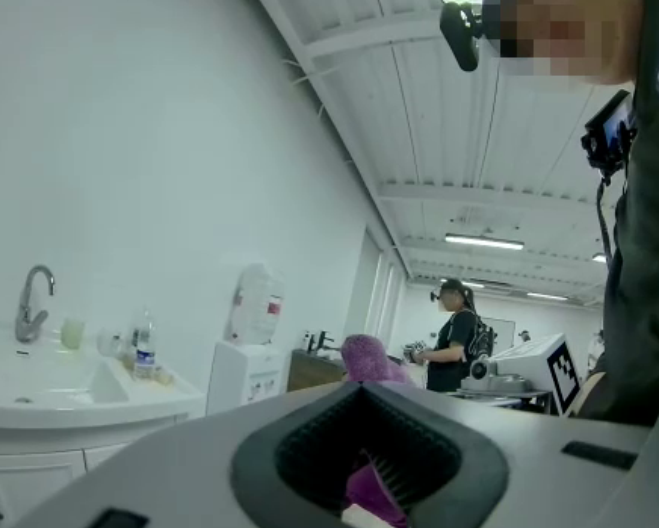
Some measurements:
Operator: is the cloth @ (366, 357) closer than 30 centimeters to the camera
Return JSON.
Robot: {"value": true}
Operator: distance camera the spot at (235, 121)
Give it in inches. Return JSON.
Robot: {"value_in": 46.7}
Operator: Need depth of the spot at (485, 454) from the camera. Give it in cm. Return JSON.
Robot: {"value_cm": 4.3}
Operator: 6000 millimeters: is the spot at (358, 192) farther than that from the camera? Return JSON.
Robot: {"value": false}
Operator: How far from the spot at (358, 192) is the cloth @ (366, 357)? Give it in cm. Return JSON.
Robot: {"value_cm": 303.1}
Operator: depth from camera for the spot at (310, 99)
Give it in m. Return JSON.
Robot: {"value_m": 1.742}
